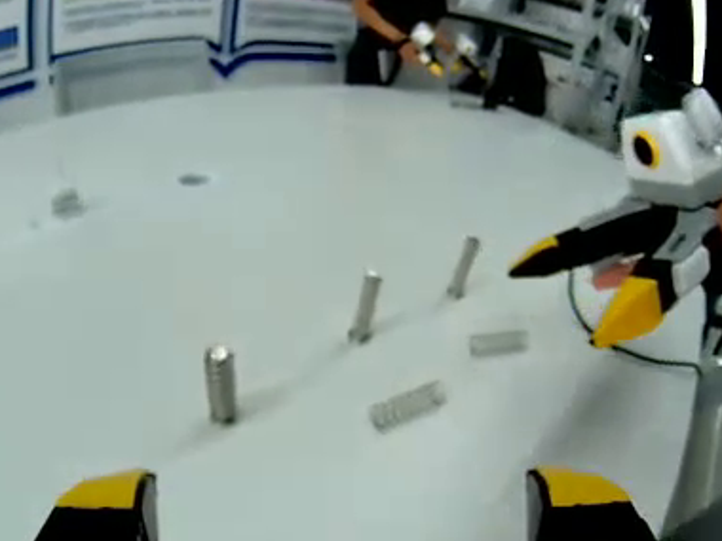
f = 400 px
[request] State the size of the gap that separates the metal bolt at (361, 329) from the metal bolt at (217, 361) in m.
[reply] 0.103 metres.
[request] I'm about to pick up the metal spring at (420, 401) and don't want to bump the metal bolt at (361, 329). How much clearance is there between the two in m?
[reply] 0.056 metres.
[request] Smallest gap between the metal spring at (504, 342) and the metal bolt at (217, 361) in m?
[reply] 0.179 metres.
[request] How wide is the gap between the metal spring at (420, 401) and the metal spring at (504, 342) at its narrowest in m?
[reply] 0.054 metres.
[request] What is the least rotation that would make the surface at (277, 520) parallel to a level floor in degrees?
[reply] 0°.
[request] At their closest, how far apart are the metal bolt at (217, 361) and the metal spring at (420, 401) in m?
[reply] 0.082 metres.
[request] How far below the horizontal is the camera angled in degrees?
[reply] 34°.
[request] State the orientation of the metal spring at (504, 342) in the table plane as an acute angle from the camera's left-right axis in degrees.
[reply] 13°.
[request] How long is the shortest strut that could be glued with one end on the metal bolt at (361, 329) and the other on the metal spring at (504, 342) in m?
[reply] 0.078 metres.
